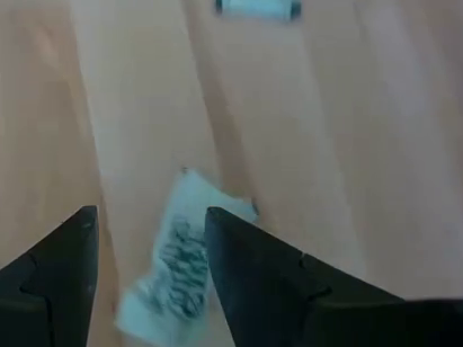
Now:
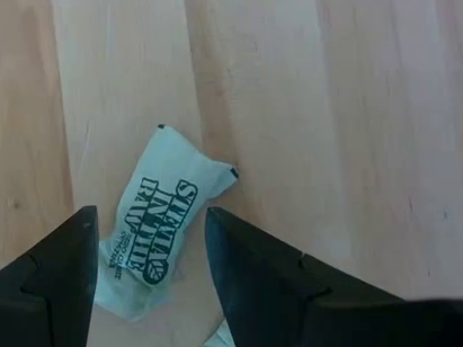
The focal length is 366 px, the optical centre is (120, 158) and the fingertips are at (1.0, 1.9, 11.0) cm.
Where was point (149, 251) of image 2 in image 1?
[186, 287]
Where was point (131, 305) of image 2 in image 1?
[171, 338]
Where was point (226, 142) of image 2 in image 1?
[243, 181]
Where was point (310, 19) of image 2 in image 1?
[303, 71]
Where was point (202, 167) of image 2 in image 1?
[223, 203]
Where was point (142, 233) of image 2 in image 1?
[178, 270]
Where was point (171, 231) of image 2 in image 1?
[204, 266]
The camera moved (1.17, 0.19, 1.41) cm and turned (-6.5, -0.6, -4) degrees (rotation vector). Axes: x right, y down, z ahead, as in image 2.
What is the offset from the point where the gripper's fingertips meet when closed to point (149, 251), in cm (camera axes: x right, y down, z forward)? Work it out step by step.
In image 1: (186, 287)
Lens distortion: small
With the camera's turn undone = (186, 287) rotated by (6.5, 0.6, 4) degrees = (180, 246)
Parallax in x = 180 − 149 = 31 px
Pixels from centre = 180 − 120 = 60 px
Depth = (focal length × move right − pixels from centre × move ahead) ÷ parallax = (366 × 1.17 − 60 × 1.41) ÷ 31 = (428.22 − 84.6) ÷ 31 = 343.62 ÷ 31 = 11.1 cm
Right of the camera = (x − centre x) × depth ÷ focal length = (149 − 120) × 11.1 ÷ 366 = 0.9 cm
Down from the camera = (y − centre y) × depth ÷ focal length = (251 − 158) × 11.1 ÷ 366 = 2.8 cm
From the fingertips = (right, down, depth) − fingertips = (0.9, 2.8, 11.1) − (1.0, 1.9, 11.0) = (-0.1, 0.9, 0.1) cm
Between the fingers? yes
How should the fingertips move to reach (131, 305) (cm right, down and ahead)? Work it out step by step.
In image 1: (171, 338)
Lens distortion: small
With the camera's turn undone = (171, 338) rotated by (6.5, 0.6, 4) degrees = (162, 292)
Parallax in x = 162 − 131 = 31 px
Pixels from centre = 162 − 120 = 42 px
Depth = (focal length × move right − pixels from centre × move ahead) ÷ parallax = (366 × 1.17 − 42 × 1.41) ÷ 31 = (428.22 − 59.22) ÷ 31 = 369 ÷ 31 = 11.9 cm
Right of the camera = (x − centre x) × depth ÷ focal length = (131 − 120) × 11.9 ÷ 366 = 0.4 cm
Down from the camera = (y − centre y) × depth ÷ focal length = (305 − 158) × 11.9 ÷ 366 = 4.8 cm
From the fingertips = (right, down, depth) − fingertips = (0.4, 4.8, 11.9) − (1.0, 1.9, 11.0) = (-0.6, 2.9, 0.9) cm
Between the fingers? no
